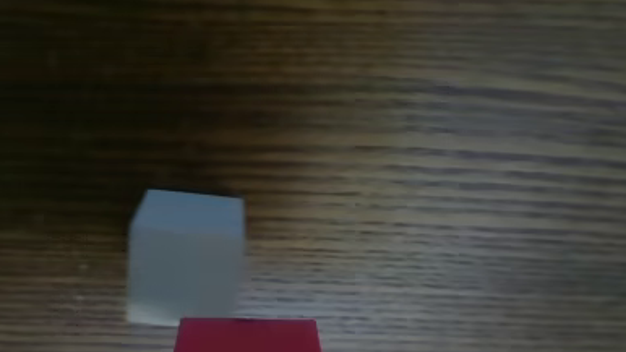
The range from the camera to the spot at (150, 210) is 12.7 centimeters.
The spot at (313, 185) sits 14.5 centimeters from the camera.
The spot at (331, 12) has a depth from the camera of 13.4 centimeters.
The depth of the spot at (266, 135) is 13.9 centimeters.
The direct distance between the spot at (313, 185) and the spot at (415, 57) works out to 4.2 centimeters.
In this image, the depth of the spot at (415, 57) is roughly 14.0 centimeters.
